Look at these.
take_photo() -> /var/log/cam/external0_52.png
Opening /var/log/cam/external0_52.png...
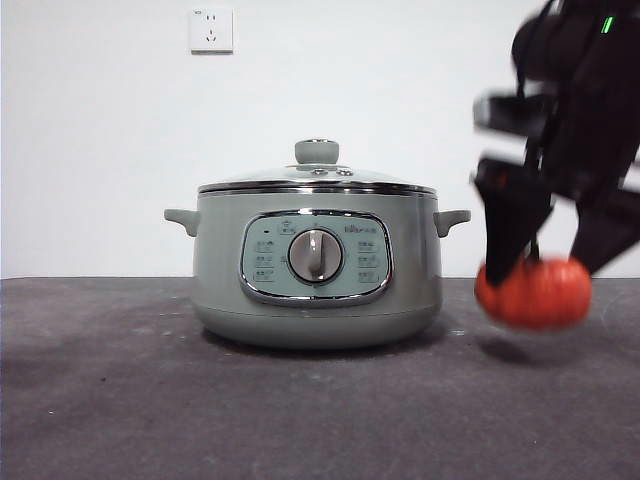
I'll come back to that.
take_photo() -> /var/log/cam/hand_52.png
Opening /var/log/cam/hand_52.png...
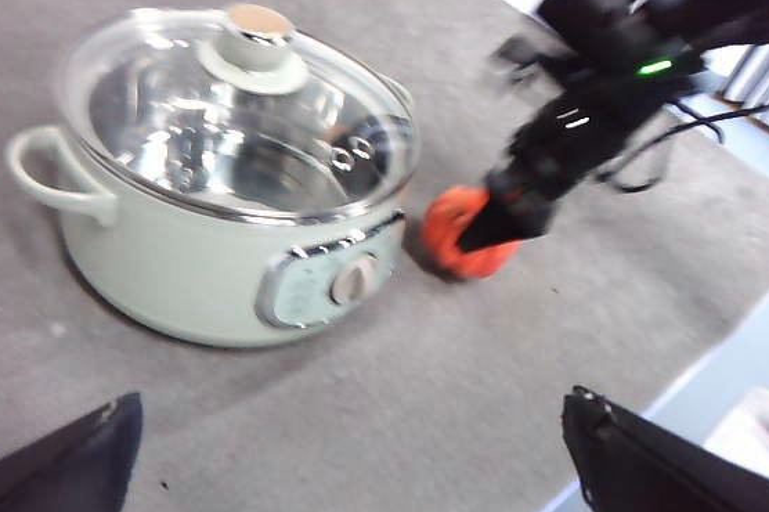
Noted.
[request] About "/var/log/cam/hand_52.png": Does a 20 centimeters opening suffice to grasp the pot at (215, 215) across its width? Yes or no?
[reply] no
